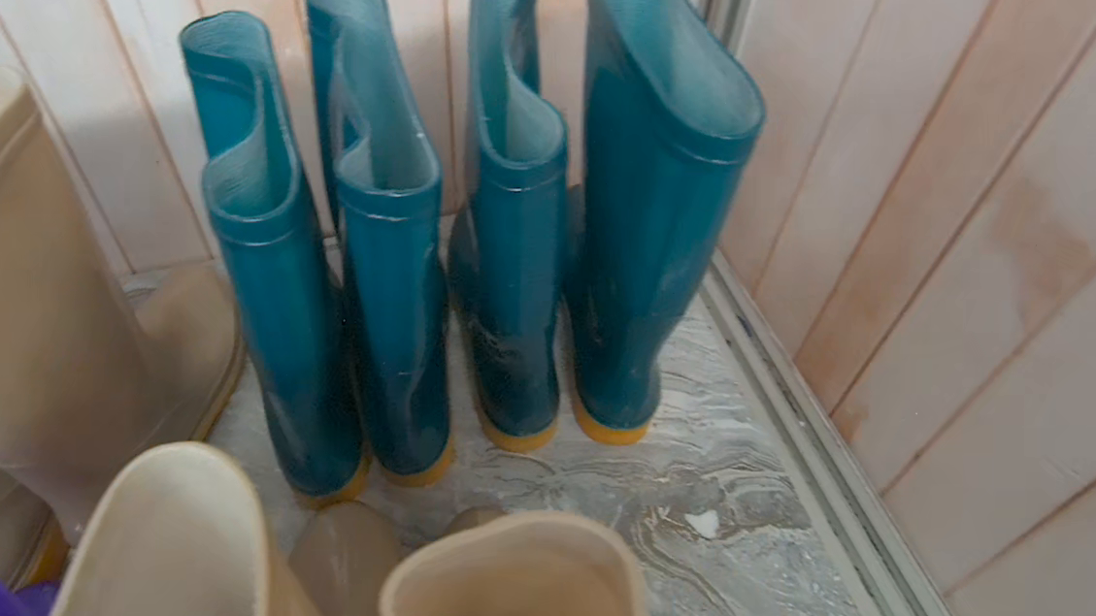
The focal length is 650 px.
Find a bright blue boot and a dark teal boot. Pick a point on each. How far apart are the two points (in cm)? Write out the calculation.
Bright blue boot: pixel (513, 224), depth ~ 28.3 cm
Dark teal boot: pixel (260, 209), depth ~ 26.6 cm
Difference across the image ~ 10.4 cm
Depth difference = 28.3 - 26.6 = 1.7 cm
Distance = sqrt(difference across the image**2 + depth difference**2) = sqrt(10.4**2 + 1.7**2) = 10.5 cm
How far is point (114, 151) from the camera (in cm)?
57.1
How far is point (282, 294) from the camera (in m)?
0.28
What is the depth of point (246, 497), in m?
0.17
